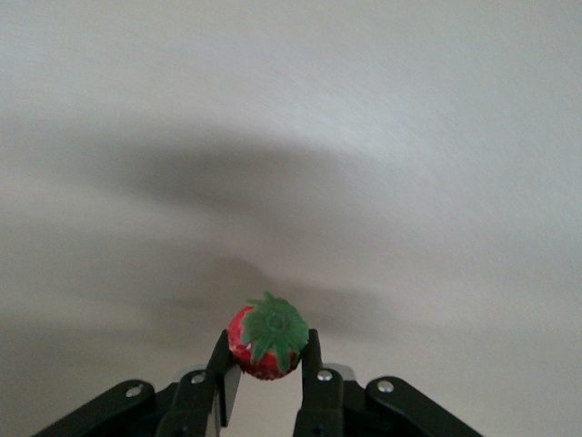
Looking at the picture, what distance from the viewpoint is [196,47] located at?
16.5cm

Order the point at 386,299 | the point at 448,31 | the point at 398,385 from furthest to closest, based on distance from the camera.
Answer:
the point at 386,299 → the point at 448,31 → the point at 398,385

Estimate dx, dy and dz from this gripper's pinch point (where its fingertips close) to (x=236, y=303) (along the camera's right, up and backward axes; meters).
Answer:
(-0.021, 0.013, -0.033)

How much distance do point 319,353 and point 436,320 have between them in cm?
9.2

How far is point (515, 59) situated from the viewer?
16.3cm

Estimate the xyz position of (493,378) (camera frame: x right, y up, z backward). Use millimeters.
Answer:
(116, -92, -202)

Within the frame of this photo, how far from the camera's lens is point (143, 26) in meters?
0.163

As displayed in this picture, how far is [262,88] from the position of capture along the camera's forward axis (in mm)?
170

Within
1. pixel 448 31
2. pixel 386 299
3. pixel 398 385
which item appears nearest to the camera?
pixel 398 385

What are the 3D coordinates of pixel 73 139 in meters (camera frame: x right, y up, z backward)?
(-0.112, 0.041, -0.177)

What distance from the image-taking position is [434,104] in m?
0.169

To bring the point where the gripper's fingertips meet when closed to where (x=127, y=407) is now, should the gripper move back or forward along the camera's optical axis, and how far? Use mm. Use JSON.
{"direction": "back", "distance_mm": 62}

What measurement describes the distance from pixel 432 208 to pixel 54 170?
0.647ft

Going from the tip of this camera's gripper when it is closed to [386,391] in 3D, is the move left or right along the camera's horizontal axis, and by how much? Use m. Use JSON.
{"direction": "right", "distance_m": 0.039}

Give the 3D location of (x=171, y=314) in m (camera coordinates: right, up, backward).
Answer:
(-0.069, -0.054, -0.199)

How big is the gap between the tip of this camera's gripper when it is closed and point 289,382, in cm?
5.7

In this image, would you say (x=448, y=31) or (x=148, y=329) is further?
(x=148, y=329)

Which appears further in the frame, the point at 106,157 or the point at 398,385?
the point at 106,157

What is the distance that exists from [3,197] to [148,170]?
0.081 metres

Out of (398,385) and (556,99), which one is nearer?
(398,385)

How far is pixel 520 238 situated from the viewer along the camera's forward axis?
0.183 meters

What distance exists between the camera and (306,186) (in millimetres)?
181

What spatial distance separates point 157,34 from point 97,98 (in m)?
0.043

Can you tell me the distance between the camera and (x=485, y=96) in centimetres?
16.7

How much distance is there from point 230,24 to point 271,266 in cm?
12.1

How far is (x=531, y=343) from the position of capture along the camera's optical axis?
0.196 m

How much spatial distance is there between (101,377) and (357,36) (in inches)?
9.26
